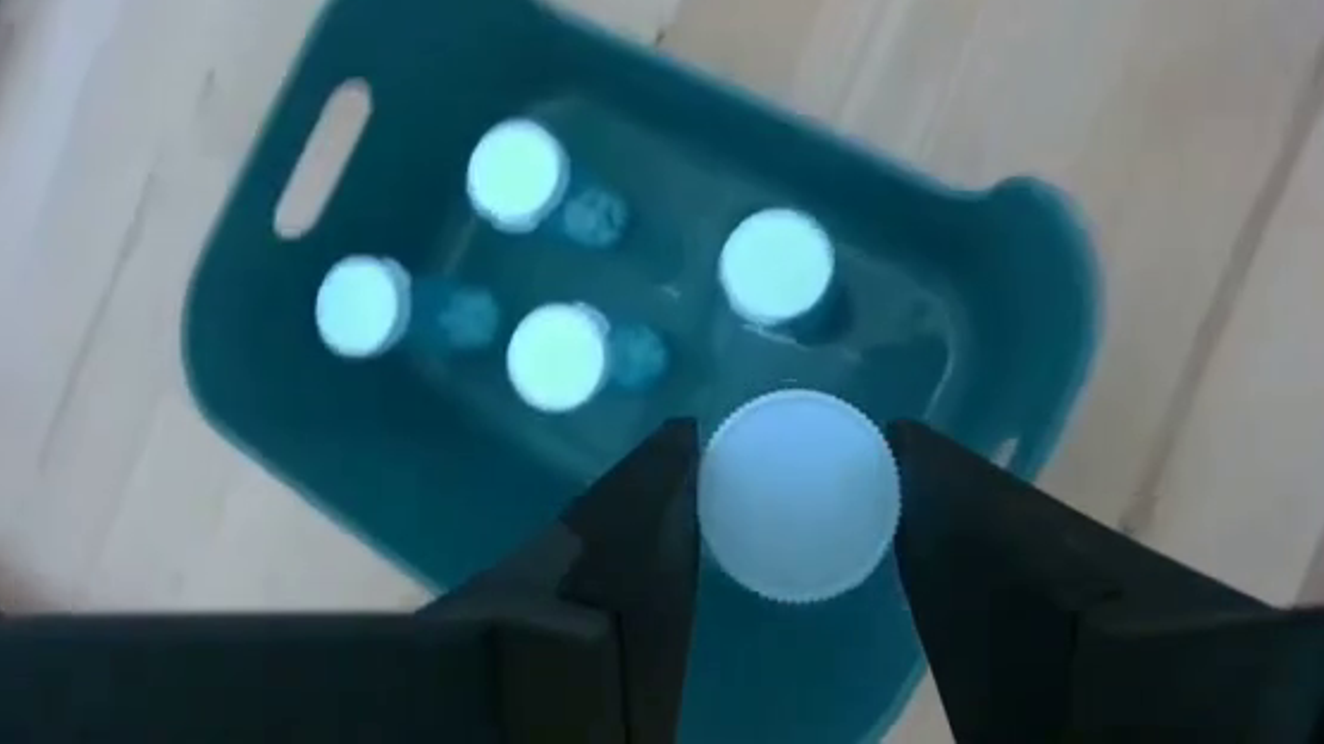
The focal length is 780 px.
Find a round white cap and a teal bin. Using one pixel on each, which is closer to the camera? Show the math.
Round white cap: pixel (797, 468), depth: about 9.7 cm
Teal bin: pixel (399, 435), depth: about 22.3 cm
Comparison: 9.7 < 22.3
Closer: round white cap
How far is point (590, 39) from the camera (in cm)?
21.5
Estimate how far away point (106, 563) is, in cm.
29.6
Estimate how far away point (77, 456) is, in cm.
30.3
